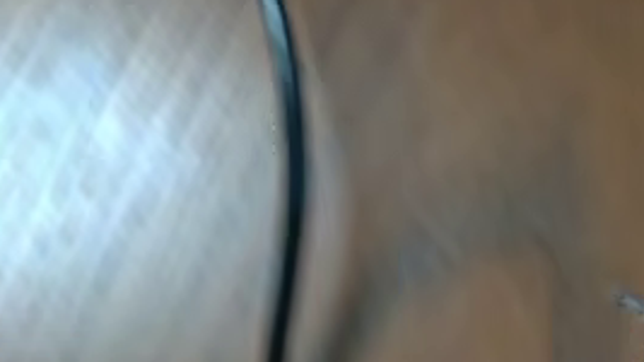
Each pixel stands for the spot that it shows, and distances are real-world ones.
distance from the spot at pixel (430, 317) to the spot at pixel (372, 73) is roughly 5.2 cm
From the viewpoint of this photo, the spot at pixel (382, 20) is 17.3 cm away.
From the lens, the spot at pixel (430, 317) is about 15.9 cm away.
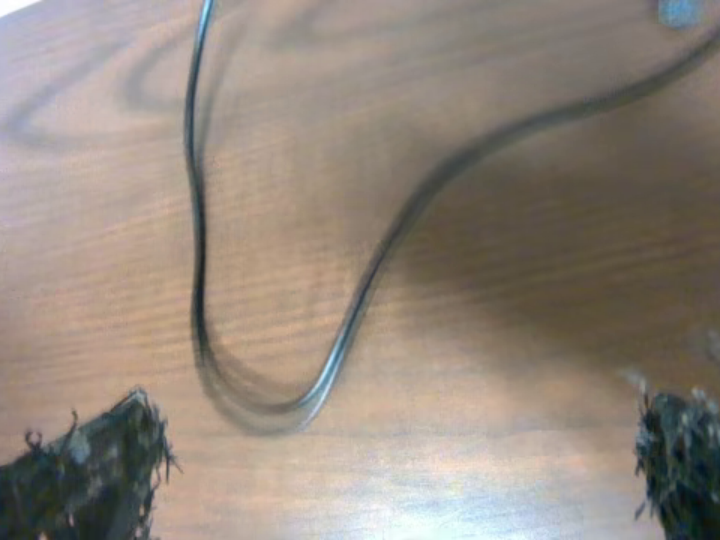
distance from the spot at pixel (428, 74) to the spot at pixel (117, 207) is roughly 18.6 cm
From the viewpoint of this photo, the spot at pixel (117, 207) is 28.2 cm away.
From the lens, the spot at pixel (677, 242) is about 18.5 cm away.
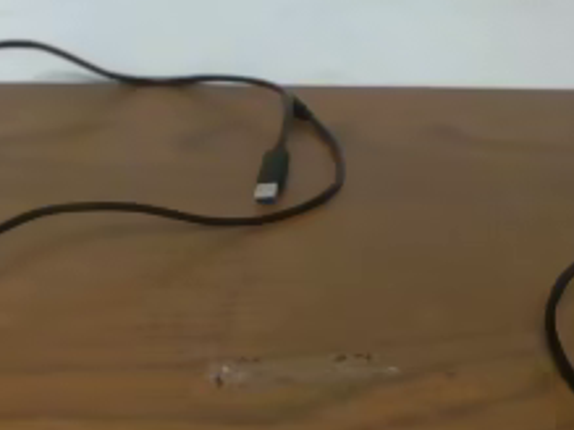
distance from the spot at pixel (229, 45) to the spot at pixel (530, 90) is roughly 22.9 cm
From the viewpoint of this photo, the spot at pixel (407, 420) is 34.3 cm away.
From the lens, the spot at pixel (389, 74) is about 62.6 cm away.
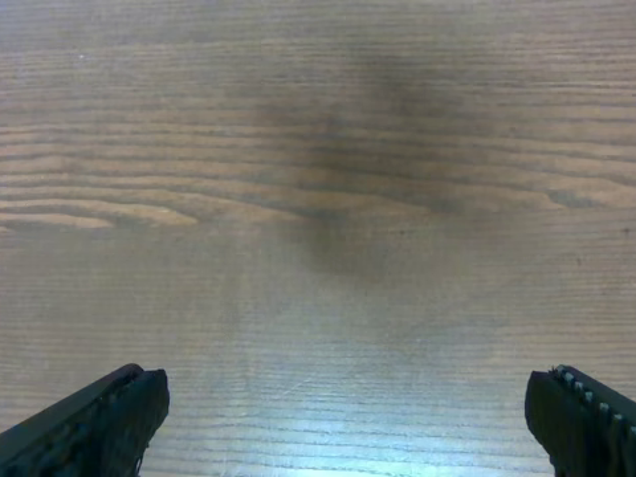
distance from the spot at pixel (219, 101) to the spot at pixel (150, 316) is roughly 16.0 cm
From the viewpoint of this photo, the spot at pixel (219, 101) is 32.2 cm away.
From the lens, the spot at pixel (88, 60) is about 34.2 cm away.
